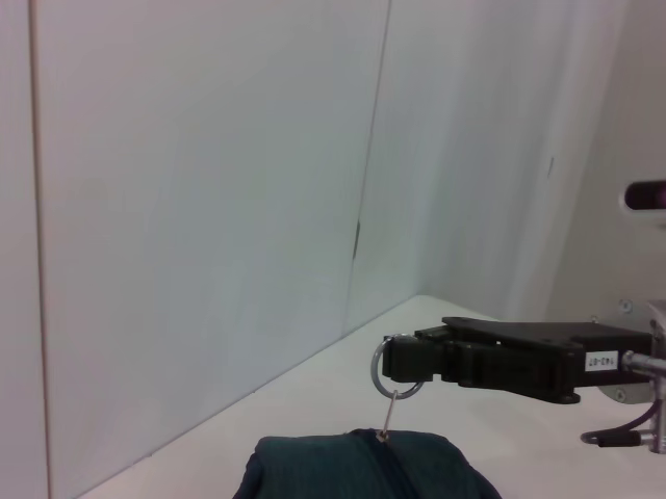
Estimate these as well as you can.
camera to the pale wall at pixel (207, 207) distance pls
0.489 metres
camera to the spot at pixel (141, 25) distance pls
0.391 metres
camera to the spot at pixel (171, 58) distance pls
0.417 metres
